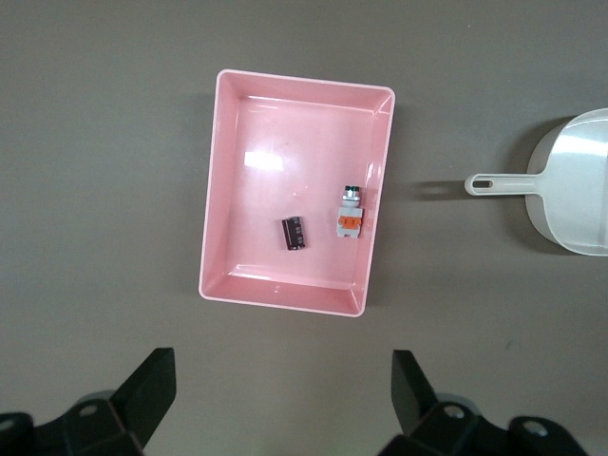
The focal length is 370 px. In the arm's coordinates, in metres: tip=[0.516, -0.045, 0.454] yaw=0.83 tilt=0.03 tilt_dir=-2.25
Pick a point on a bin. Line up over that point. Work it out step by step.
Bin: at (211, 190)
Spot straight below the gripper: (308, 244)
Gap right in the picture: about -0.132 m
Gap up in the picture: about 0.091 m
Picture right, in the arm's axes = (cos(yaw), sin(yaw)) = (cos(0.83), sin(0.83)) = (0.675, 0.738)
Picture up, in the arm's axes = (-sin(yaw), cos(yaw)) = (-0.738, 0.675)
Move = gap right * picture right + gap up * picture up = -0.132 * (0.675, 0.738) + 0.091 * (-0.738, 0.675) = (-0.156, -0.036) m
Target = tip + move = (0.516, -0.045) + (-0.156, -0.036) = (0.360, -0.081) m
Distance to move = sqrt((-0.156)^2 + (-0.036)^2) = 0.160 m
Lined up already (within 0.02 m)? 0.160 >= 0.02, so no
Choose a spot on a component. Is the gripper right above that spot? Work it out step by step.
Component: at (349, 217)
Spot straight below the gripper: (308, 244)
Gap right in the picture: about 0.065 m
Gap up in the picture: about 0.047 m
Picture right, in the arm's axes = (cos(yaw), sin(yaw)) = (cos(0.83), sin(0.83)) = (0.675, 0.738)
Picture up, in the arm's axes = (-sin(yaw), cos(yaw)) = (-0.738, 0.675)
Move = gap right * picture right + gap up * picture up = 0.065 * (0.675, 0.738) + 0.047 * (-0.738, 0.675) = (0.009, 0.080) m
Target = tip + move = (0.516, -0.045) + (0.009, 0.080) = (0.525, 0.035) m
Distance to move = sqrt(0.009^2 + 0.080^2) = 0.081 m
Lined up (within 0.02 m)? 0.081 >= 0.02, so no
